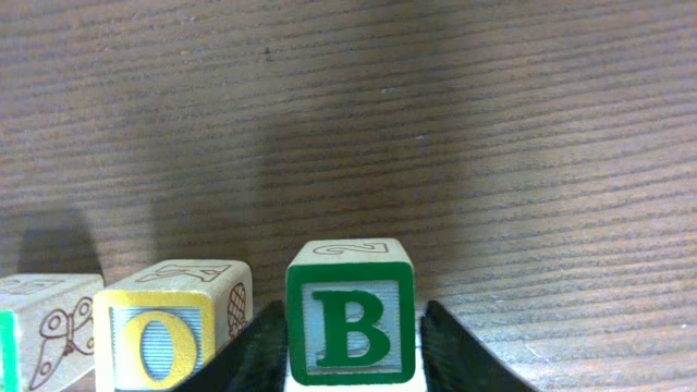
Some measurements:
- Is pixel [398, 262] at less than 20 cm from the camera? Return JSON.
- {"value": true}
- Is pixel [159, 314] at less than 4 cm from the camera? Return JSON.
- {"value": false}
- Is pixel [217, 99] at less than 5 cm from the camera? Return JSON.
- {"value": false}
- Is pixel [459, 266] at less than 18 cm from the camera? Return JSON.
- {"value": true}
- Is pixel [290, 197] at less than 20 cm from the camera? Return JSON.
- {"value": true}
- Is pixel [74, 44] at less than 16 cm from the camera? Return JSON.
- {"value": true}
